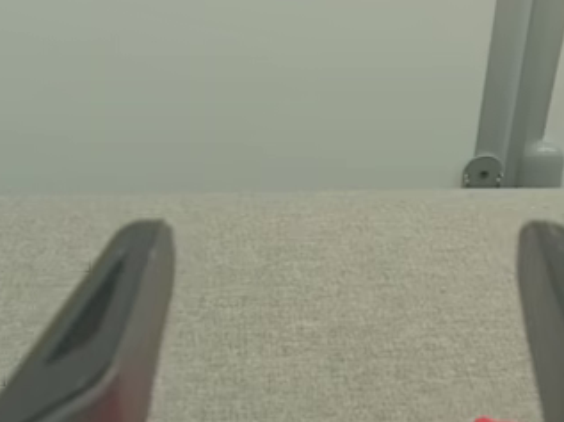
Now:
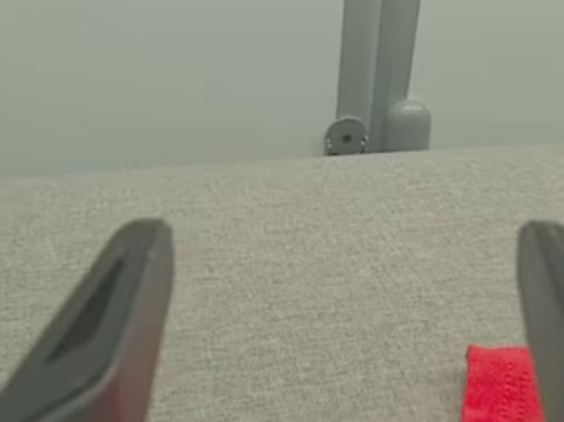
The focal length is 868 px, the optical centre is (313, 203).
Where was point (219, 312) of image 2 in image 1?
[396, 313]
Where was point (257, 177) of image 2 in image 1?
[419, 202]
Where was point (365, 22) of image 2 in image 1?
[507, 66]
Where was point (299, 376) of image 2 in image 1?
[467, 369]
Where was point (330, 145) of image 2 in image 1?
[467, 179]
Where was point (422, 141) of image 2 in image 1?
[555, 180]
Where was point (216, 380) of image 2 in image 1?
[397, 366]
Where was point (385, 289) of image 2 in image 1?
hidden
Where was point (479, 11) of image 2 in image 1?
out of view
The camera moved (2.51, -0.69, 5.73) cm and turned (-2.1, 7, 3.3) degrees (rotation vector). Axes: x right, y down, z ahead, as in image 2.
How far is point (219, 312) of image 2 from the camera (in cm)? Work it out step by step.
Same point in image 1: (396, 313)
Lens distortion: small
Corrected for the turn = (396, 313) rotated by (2.1, -7, -3.3) degrees = (295, 278)
Shift in x = 295 - 219 = 76 px
Pixels from centre = 295 - 313 = -18 px
Depth = (focal length * move right - pixels from centre * move ahead) / shift = (868 * 2.51 - (-18) * 5.73) / 76 = (2178.68 - (-103.14)) / 76 = 2281.82 / 76 = 30.0 cm
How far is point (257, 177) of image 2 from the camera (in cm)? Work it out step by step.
Same point in image 1: (419, 202)
Lens distortion: small
Corrected for the turn = (419, 202) rotated by (2.1, -7, -3.3) degrees = (311, 167)
Shift in x = 311 - 257 = 54 px
Pixels from centre = 311 - 313 = -2 px
Depth = (focal length * move right - pixels from centre * move ahead) / shift = (868 * 2.51 - (-2) * 5.73) / 54 = (2178.68 - (-11.46)) / 54 = 2190.14 / 54 = 40.6 cm
